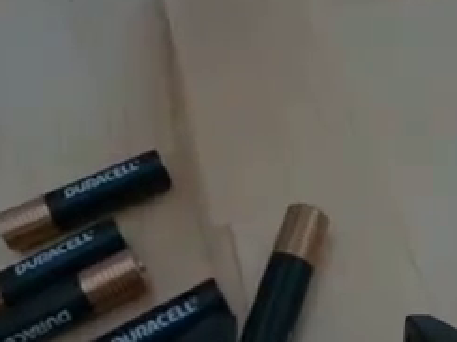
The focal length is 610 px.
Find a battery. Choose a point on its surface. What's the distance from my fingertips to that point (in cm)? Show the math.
Where the fingertips would meet: at (316, 341), depth ≈ 10.9 cm
Battery: at (130, 180), depth ≈ 14.9 cm
Ahead = object depth − fingertip depth = 14.9 − 10.9 = 4.0 cm
Right of the fingertips ≈ -4.1 cm
Down from the fingertips ≈ -3.3 cm
Straight-line distance = √(ahead² + right² + down²) = √(4.0² + (-4.1)² + (-3.3)²) = 6.6 cm
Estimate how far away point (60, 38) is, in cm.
19.5
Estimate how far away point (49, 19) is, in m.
0.201
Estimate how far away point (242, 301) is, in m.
0.137
